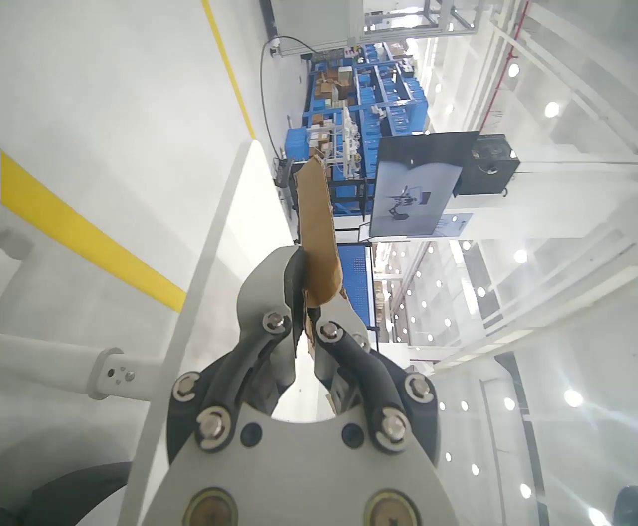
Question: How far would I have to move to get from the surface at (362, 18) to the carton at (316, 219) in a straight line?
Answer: roughly 316.5 centimetres

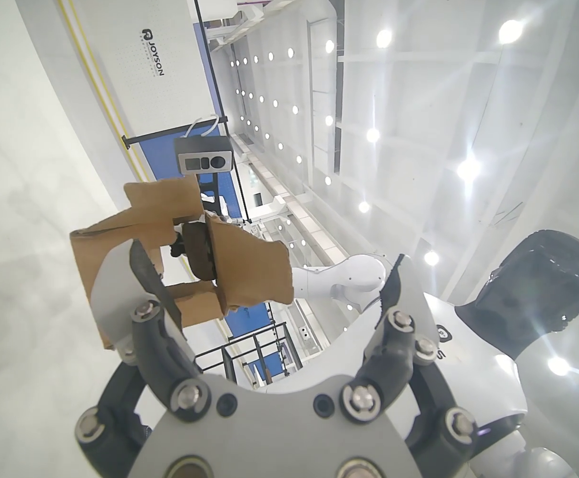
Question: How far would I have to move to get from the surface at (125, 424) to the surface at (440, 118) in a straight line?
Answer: roughly 462.2 centimetres

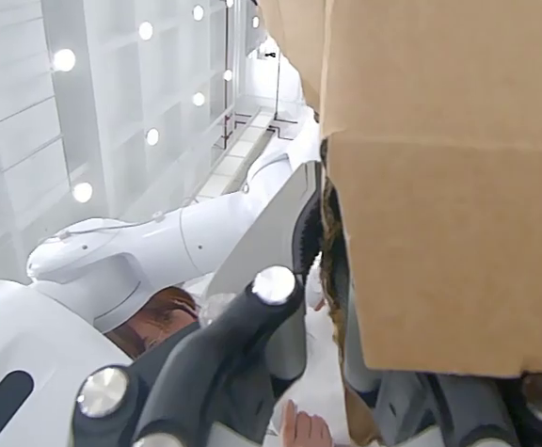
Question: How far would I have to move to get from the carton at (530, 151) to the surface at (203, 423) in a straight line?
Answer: roughly 6.5 centimetres

